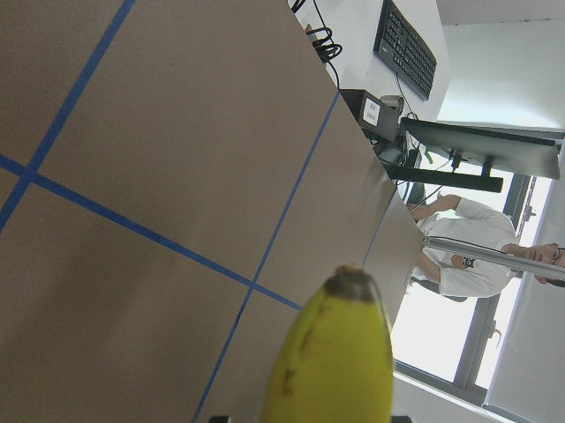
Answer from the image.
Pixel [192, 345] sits 60 centimeters from the camera.
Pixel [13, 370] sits 41 centimeters from the camera.
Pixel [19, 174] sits 38 centimeters from the camera.
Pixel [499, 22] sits 207 centimeters from the camera.
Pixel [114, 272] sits 48 centimeters from the camera.
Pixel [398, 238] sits 120 centimeters from the camera.
